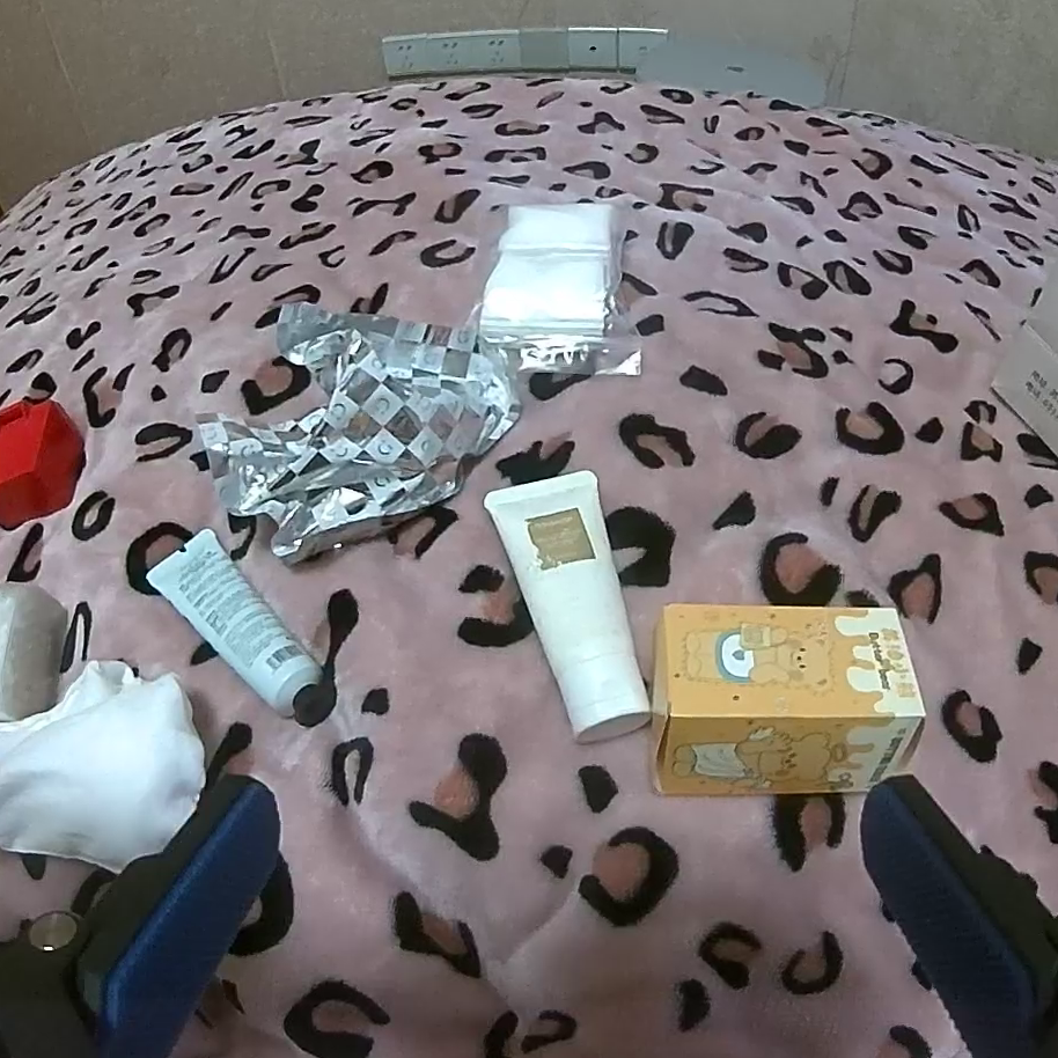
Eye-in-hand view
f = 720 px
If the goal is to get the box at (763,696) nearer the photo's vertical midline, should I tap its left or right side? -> Right
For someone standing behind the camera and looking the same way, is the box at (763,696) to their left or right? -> Right
